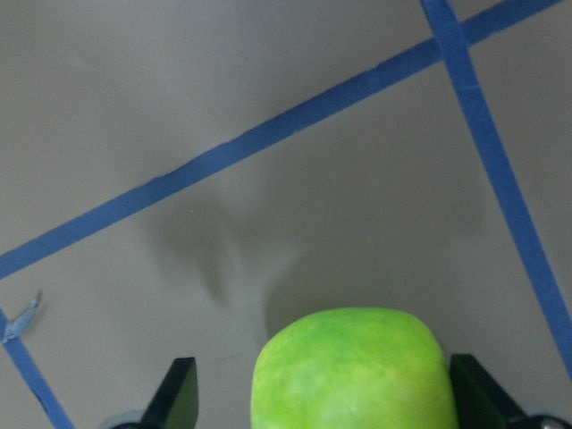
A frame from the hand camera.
What's the distance between the gripper's fingertips and the green apple?
About 2.8cm from the green apple.
